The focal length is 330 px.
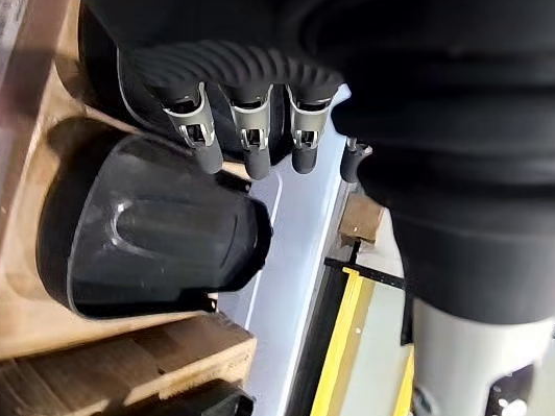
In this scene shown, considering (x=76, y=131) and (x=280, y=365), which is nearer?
(x=76, y=131)

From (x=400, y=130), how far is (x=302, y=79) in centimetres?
4.6

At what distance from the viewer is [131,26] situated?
3.13 inches

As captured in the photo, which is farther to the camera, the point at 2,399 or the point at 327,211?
the point at 327,211

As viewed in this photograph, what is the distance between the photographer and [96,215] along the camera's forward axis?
0.261 meters

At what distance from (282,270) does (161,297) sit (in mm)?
197

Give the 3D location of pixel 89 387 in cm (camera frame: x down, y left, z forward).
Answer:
(15.1, 15.9, 26.1)

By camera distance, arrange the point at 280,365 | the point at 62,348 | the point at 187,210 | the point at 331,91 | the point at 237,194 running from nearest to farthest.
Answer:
the point at 331,91 → the point at 62,348 → the point at 187,210 → the point at 237,194 → the point at 280,365

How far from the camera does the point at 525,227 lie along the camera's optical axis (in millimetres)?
48

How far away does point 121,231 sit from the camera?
0.284m

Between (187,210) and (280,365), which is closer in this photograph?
(187,210)

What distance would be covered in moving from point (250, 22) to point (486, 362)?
8.0 cm

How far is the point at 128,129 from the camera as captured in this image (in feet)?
0.845

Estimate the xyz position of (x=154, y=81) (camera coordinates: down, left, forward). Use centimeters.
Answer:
(-3.8, 3.7, 10.4)

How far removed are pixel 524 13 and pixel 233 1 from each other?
1.90 inches

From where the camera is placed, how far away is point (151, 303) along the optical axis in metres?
0.325

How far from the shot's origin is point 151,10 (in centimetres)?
7.4

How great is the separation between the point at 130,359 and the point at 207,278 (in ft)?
0.383

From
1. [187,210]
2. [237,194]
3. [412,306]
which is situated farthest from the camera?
[237,194]

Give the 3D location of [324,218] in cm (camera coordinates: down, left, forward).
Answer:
(1.6, -7.0, 48.0)

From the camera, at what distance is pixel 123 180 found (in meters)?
0.272

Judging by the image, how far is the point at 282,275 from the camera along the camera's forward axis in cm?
48.2
